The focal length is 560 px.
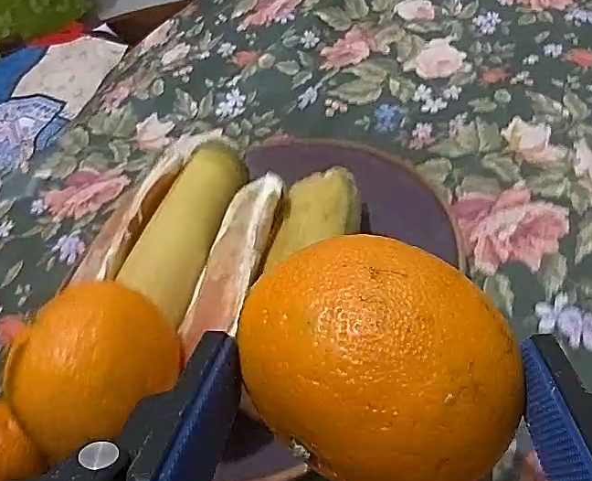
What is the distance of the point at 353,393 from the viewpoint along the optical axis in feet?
0.305

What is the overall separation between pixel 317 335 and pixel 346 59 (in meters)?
0.329

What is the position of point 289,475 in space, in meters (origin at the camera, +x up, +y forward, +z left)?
(-0.073, 0.165, 0.004)

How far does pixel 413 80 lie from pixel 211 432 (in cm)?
31.6

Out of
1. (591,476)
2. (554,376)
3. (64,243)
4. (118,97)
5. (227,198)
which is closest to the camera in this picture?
(591,476)

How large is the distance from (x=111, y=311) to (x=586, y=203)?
20.8 centimetres

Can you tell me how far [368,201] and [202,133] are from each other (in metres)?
0.171

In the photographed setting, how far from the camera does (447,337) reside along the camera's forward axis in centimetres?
9.4

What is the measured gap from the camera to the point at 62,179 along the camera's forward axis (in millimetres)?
368

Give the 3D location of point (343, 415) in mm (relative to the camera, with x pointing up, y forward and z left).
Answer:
(-30, 93, -8)

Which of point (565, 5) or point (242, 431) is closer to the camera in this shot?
point (242, 431)

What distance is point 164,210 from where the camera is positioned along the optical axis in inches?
10.18

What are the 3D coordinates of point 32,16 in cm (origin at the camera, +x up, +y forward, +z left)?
(62.6, 142.8, 78.7)

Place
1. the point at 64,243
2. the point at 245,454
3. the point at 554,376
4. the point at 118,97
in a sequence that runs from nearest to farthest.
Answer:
1. the point at 554,376
2. the point at 245,454
3. the point at 64,243
4. the point at 118,97

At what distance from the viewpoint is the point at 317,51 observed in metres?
0.409

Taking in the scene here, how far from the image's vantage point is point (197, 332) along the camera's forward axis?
0.641ft

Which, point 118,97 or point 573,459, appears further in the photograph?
point 118,97

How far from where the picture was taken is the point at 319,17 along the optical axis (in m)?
0.431

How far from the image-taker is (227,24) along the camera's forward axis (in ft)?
1.755

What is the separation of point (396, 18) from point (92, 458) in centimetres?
40.1

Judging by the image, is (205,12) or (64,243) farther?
(205,12)

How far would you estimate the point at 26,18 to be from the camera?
4.621 ft

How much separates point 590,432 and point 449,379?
26 mm
